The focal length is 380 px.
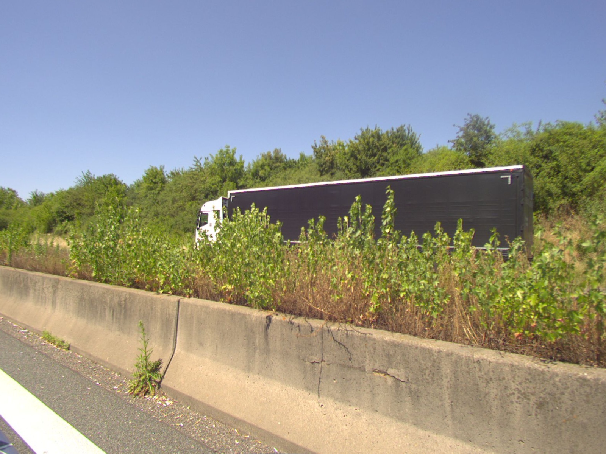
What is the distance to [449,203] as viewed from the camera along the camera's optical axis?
44.5 feet

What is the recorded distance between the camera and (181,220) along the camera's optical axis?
132 ft

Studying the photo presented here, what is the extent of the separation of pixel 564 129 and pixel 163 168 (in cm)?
4428

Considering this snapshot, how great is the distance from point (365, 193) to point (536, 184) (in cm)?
1127

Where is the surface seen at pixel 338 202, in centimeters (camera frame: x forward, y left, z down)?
(1622, -147, -103)

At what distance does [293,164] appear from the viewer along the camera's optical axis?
45.5 m

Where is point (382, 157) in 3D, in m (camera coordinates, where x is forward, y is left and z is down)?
(30.82, -6.28, -5.38)

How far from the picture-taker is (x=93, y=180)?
63.6 metres

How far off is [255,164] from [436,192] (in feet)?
124

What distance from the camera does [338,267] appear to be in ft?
12.7

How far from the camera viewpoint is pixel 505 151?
81.7ft

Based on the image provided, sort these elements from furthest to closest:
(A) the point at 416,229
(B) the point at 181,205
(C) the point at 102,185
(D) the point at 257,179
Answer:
(C) the point at 102,185
(D) the point at 257,179
(B) the point at 181,205
(A) the point at 416,229

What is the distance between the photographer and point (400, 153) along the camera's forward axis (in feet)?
99.6

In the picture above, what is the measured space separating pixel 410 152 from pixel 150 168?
1443 inches

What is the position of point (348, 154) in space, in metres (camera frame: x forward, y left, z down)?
(32.85, -3.87, -6.02)

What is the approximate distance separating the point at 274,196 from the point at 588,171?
1175 cm

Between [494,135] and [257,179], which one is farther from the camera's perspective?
[257,179]

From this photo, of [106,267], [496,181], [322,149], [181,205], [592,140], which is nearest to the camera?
[106,267]

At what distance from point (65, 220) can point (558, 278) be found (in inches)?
2883

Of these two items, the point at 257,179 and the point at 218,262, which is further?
the point at 257,179

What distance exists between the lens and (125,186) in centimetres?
5508

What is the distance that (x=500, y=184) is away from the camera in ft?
41.6

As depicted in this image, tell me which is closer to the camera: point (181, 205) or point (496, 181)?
point (496, 181)
